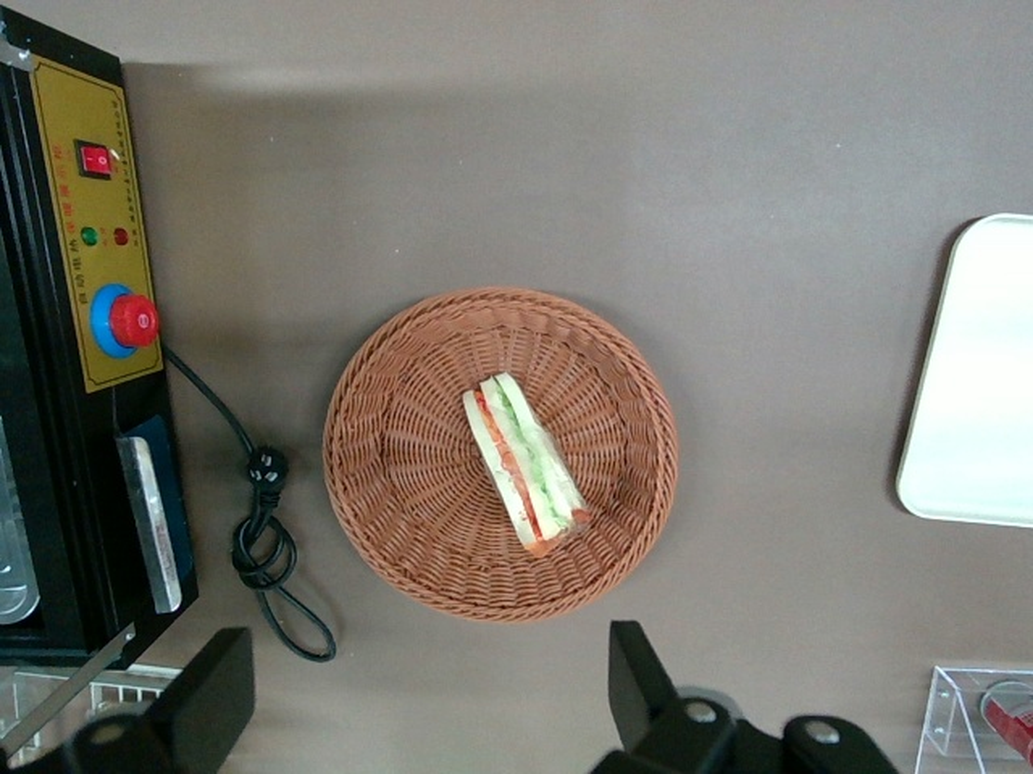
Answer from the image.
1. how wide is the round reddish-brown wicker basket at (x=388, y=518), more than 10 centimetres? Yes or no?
Yes
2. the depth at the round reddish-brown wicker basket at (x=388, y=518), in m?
It's 0.563 metres away.
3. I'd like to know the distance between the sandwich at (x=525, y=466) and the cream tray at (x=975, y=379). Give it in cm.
approx 40.0 centimetres
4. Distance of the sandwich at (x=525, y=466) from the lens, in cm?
It's about 47.5 centimetres away.
